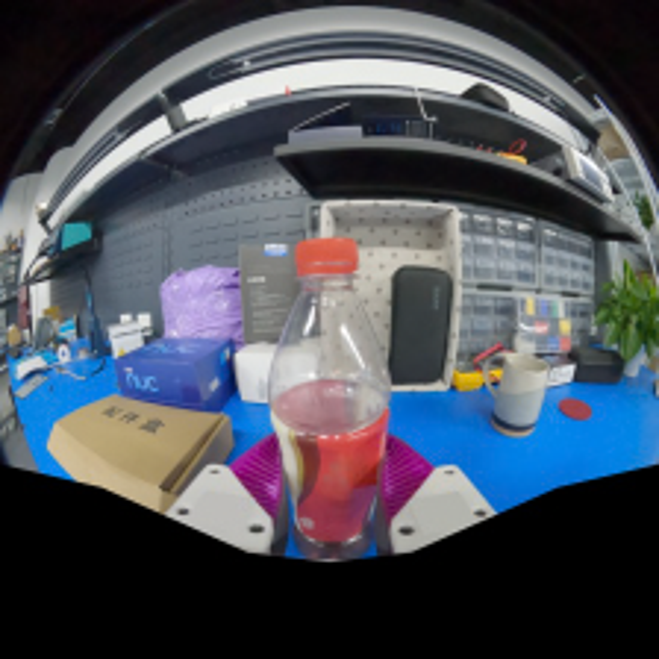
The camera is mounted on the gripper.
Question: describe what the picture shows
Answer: A fisheye view of a blue workbench with a clear red-capped bottle between the gripper's fingers, and boxes, a purple bag, a mug, a plant and storage drawers around it.

Question: what is distance of the purple bag near (201,301) to the camera
Answer in centimeters. Just the number.
Answer: 49.6

Question: Which is farther away in this picture, the blue box near (175,372) or the small cup near (522,392)?
Answer: blue box

Question: Now determine: the cardboard box near (136,445) or the point at (213,457), which is farther from the camera?
Answer: point at (213,457)

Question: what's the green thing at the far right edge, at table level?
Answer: a leafy potted plant

